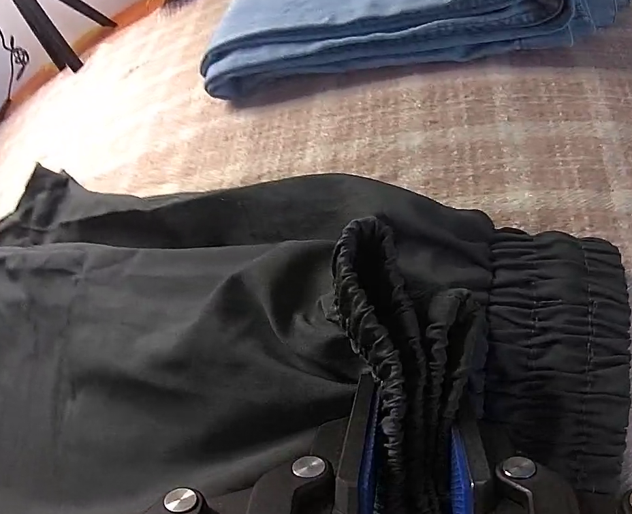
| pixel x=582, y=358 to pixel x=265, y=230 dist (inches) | 5.2 |
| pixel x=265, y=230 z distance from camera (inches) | 7.1 |
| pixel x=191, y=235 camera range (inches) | 7.9 |
